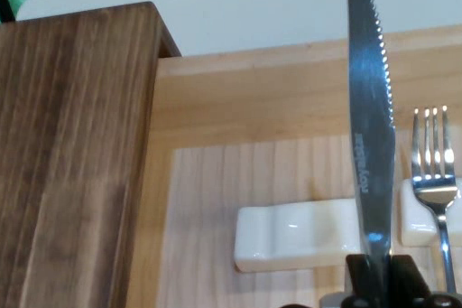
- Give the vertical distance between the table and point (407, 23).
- about 0.0 centimeters
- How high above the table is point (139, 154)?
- about 11.1 centimeters
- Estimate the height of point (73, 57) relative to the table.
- about 12.3 centimeters
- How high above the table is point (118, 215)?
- about 11.3 centimeters
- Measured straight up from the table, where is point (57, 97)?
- about 12.0 centimeters
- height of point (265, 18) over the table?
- about 0.0 centimeters
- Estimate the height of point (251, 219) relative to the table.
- about 2.3 centimeters
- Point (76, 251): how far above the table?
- about 11.1 centimeters
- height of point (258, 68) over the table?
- about 10.0 centimeters
